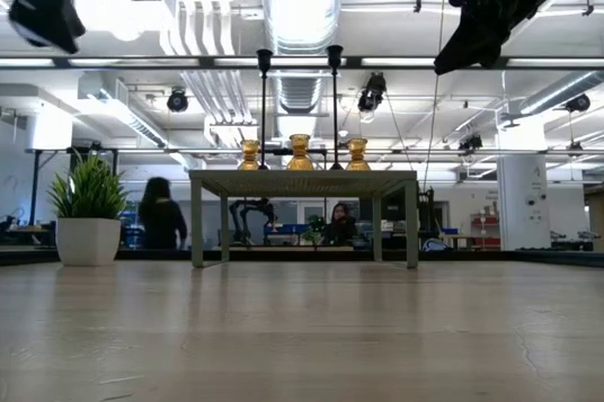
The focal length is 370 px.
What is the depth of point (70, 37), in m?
0.35
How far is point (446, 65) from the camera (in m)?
0.55
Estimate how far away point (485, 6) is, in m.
0.47
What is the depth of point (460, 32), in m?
0.51
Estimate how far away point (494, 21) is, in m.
0.48
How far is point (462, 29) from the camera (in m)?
0.51
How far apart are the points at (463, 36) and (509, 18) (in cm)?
5.8
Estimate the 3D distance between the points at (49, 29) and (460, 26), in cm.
49.7
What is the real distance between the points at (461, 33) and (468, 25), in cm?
1.3
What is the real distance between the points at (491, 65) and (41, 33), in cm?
61.0
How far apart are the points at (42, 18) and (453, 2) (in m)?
0.55
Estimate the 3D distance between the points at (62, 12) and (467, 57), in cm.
52.1
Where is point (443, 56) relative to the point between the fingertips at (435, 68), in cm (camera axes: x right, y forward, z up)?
0.2, -2.2, 0.8
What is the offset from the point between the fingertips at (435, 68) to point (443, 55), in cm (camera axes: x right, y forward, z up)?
0.2, -2.2, 1.0
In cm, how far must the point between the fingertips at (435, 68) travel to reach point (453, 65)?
2.9
